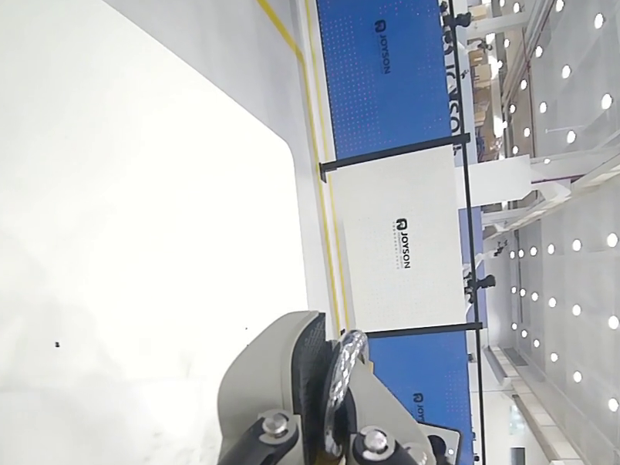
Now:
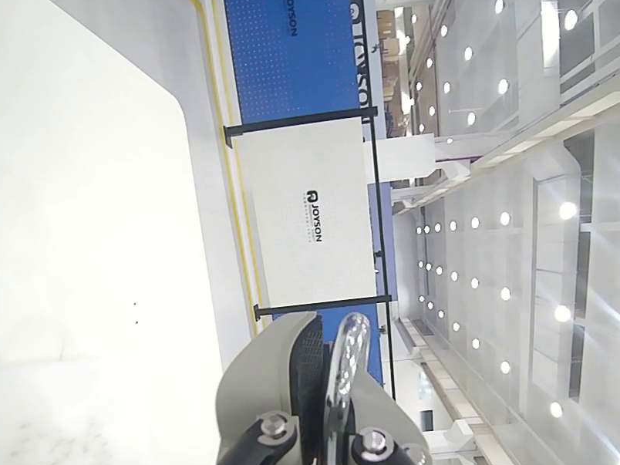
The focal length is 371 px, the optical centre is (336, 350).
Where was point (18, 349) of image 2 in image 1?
[156, 366]
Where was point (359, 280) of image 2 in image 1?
[447, 306]
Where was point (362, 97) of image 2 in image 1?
[453, 124]
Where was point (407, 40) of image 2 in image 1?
[499, 65]
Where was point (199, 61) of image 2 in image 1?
[299, 105]
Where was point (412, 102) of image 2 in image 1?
[505, 125]
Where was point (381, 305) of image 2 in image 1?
[471, 333]
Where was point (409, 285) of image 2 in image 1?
[501, 312]
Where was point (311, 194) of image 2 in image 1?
[401, 222]
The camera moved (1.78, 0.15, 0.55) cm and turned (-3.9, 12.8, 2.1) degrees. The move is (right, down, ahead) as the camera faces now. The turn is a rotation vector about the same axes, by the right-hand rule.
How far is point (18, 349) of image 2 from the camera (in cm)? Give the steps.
Match in image 1: (156, 366)
Lens distortion: too large to triangulate
Depth by eye ≈ 25.1 cm
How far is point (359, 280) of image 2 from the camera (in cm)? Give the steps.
Match in image 1: (447, 306)
Lens distortion: small
Without the rotation = (447, 306) rotated by (3.9, -12.8, -2.1) degrees = (360, 280)
Parallax in x = 360 - 359 = 1 px, too small to triangulate
Depth by eye ≈ 322.9 cm
